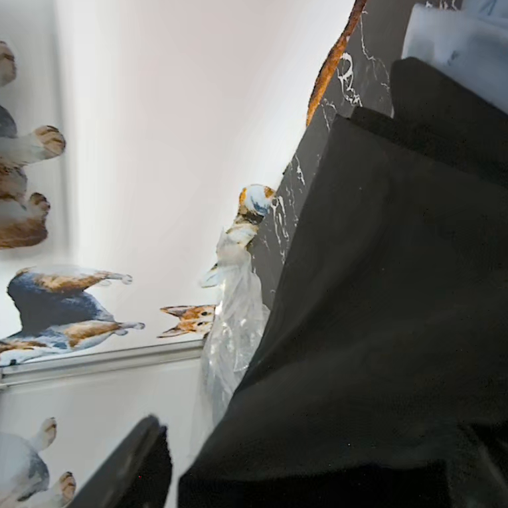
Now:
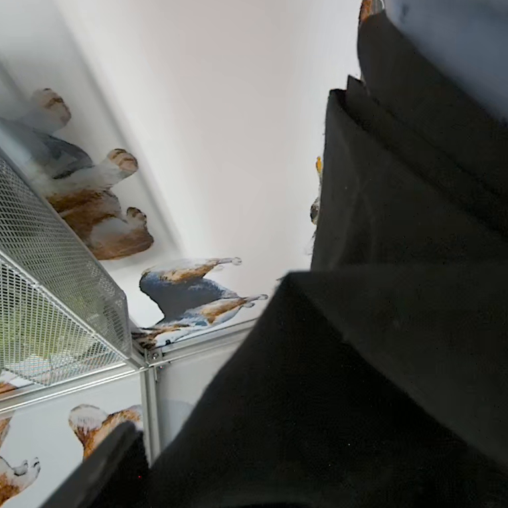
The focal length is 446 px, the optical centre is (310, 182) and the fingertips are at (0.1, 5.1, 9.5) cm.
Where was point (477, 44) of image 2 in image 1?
out of view
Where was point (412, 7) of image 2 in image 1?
[461, 55]
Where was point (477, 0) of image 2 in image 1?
out of view
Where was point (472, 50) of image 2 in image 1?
out of view
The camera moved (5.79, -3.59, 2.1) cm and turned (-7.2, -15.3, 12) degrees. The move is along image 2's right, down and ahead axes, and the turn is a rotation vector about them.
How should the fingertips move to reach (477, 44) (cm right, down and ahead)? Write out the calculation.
In image 1: out of view, so can't triangulate
Estimated depth ≈ 9.6 cm
Right of the camera ≈ 3.6 cm
Down from the camera ≈ -2.8 cm
Offset = (right, down, depth) - fingertips = (3.6, -2.8, 9.6) - (0.1, 5.1, 9.5) = (3.5, -7.9, 0.1) cm
Between the fingers? no
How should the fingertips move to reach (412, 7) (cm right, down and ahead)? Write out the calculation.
In image 1: (461, 55)
Lens distortion: small
With the camera's turn undone = (461, 55) rotated by (7.2, 15.3, -12) degrees = (579, -79)
Parallax in x = 579 - 412 = 167 px
Pixels from centre = 579 - 310 = 269 px
Depth = (focal length · move right - pixels from centre · move ahead) / parallax = (446 · 5.79 - 269 · 2.1) / 167 = (2582.34 - 564.9) / 167 = 2017.44 / 167 = 12.1 cm
Right of the camera ≈ 2.8 cm
Down from the camera ≈ -4.4 cm
Offset = (right, down, depth) - fingertips = (2.8, -4.4, 12.1) - (0.1, 5.1, 9.5) = (2.7, -9.5, 2.6) cm
Between the fingers? no
